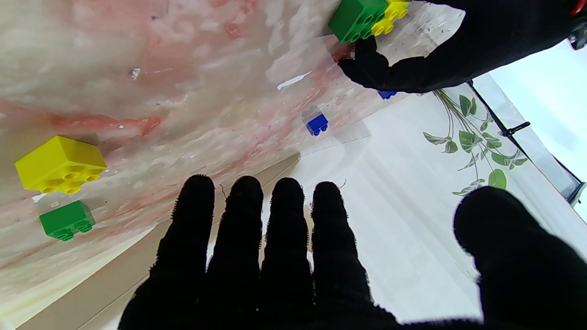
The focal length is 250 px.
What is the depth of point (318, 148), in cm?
67.4
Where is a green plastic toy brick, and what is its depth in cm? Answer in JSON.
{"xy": [68, 220], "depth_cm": 22.7}
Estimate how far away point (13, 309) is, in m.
0.37
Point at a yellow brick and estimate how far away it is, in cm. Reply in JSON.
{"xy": [64, 164], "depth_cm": 14.7}
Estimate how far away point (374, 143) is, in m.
0.76
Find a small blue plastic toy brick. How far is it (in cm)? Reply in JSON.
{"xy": [317, 125], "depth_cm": 44.4}
